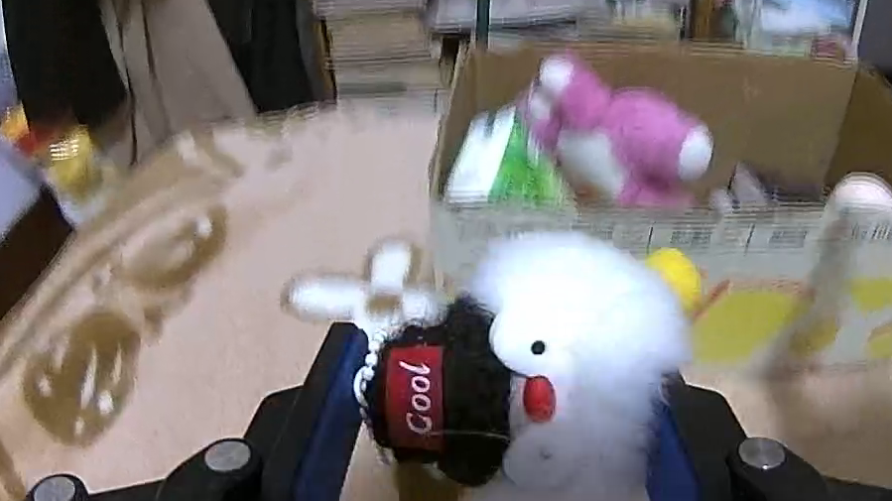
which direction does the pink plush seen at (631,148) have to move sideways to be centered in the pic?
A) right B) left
B
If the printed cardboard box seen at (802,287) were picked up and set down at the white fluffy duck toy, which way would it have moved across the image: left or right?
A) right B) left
B
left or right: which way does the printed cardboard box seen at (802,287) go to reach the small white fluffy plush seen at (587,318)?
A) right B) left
B
